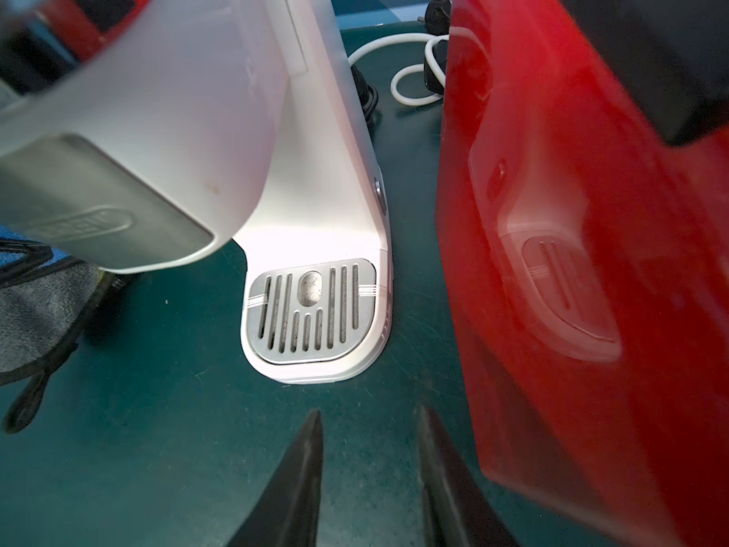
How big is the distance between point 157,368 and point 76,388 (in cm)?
7.9

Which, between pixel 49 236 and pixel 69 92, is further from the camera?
pixel 49 236

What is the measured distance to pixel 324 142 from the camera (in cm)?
17.6

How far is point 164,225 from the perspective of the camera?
83mm

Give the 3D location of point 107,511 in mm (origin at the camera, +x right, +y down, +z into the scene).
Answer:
(-183, 157, 218)

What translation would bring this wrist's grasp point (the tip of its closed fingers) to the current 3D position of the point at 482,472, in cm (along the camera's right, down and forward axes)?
(7.0, 6.2, 8.9)

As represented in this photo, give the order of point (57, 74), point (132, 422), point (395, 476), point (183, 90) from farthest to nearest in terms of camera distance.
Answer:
point (132, 422) → point (395, 476) → point (183, 90) → point (57, 74)

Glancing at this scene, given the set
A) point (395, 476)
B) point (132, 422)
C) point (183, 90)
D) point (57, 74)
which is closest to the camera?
point (57, 74)

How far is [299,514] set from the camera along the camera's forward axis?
7.2 centimetres

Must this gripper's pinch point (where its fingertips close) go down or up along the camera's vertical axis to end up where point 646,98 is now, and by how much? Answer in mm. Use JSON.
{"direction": "up", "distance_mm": 78}

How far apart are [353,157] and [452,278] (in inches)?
4.42

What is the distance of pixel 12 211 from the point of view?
75 millimetres

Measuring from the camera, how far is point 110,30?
0.065 m

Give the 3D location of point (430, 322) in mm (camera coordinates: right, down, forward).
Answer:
(50, 34, 231)

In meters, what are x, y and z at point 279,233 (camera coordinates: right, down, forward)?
(-0.066, -0.029, 0.236)

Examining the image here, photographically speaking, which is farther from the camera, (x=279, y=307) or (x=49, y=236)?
(x=279, y=307)

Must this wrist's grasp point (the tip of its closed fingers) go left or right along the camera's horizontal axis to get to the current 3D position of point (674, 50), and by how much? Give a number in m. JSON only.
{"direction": "right", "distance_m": 0.050}

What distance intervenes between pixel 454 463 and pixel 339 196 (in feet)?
0.540

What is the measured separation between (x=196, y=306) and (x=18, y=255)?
0.141m

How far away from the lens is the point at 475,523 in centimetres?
6.1

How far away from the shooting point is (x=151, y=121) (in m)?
0.073

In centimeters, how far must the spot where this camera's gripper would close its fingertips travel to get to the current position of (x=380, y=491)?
12.2

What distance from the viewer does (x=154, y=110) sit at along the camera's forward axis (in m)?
0.073

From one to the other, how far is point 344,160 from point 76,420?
29.9 cm

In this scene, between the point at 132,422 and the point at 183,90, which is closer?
the point at 183,90

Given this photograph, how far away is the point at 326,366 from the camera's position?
0.215 m

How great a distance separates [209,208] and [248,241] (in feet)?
0.546
